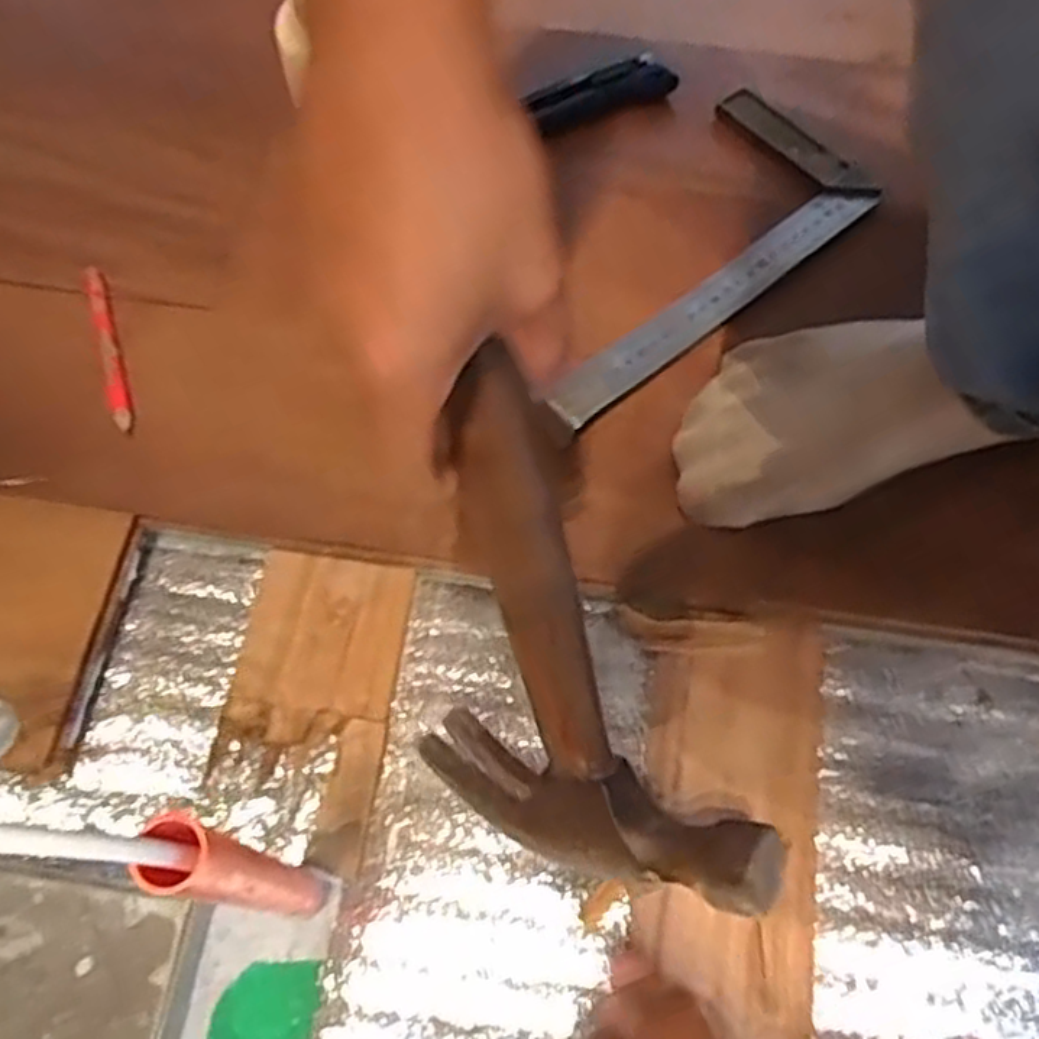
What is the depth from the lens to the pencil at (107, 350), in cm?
54.2
